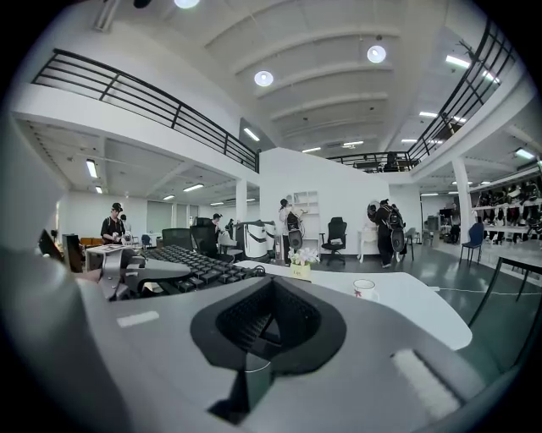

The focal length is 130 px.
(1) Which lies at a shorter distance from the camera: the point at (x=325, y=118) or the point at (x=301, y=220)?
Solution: The nearer one is the point at (x=301, y=220).
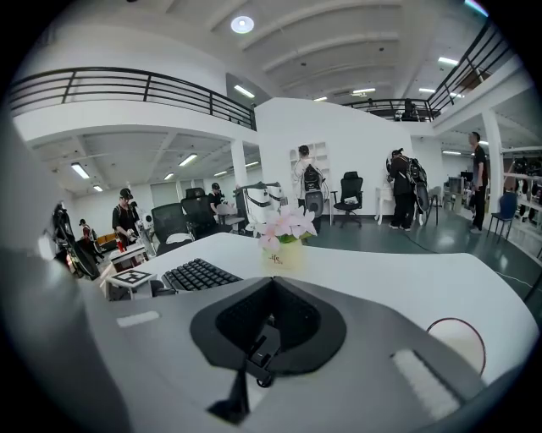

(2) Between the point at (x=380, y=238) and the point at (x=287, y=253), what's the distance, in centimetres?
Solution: 209 cm or so.
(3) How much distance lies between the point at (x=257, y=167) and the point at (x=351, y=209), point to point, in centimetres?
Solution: I get 456 cm.
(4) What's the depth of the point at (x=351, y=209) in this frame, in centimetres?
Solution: Close to 220 cm.
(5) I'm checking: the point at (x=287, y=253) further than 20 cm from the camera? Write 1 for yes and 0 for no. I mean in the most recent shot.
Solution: 1
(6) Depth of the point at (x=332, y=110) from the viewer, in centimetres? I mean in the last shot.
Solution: Somewhere near 227 cm.
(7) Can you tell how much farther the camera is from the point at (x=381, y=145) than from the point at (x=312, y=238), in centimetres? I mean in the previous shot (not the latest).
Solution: Depth difference is 193 cm.
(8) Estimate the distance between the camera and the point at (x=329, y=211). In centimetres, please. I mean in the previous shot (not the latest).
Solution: The point at (x=329, y=211) sits about 319 cm away.
